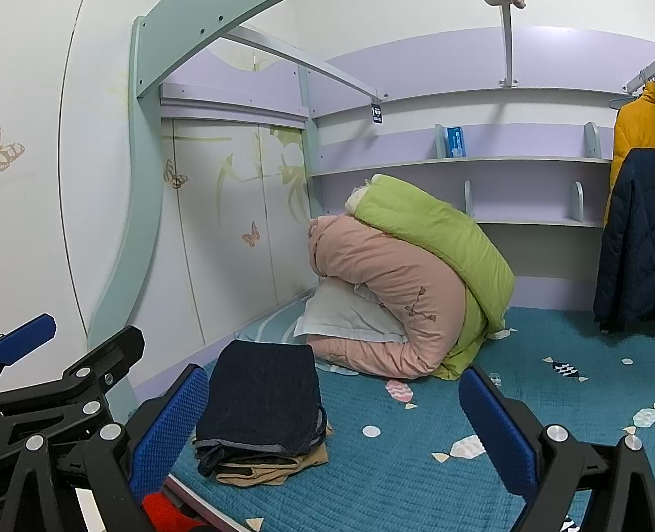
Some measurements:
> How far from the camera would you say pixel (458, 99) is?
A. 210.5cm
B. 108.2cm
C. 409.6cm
B
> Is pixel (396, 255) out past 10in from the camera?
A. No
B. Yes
B
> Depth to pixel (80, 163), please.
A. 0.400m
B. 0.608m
B
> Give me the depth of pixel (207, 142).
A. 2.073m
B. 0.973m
B
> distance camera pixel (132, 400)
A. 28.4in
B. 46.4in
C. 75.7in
A
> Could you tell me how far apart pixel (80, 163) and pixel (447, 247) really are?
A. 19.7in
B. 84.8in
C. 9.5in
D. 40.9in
D
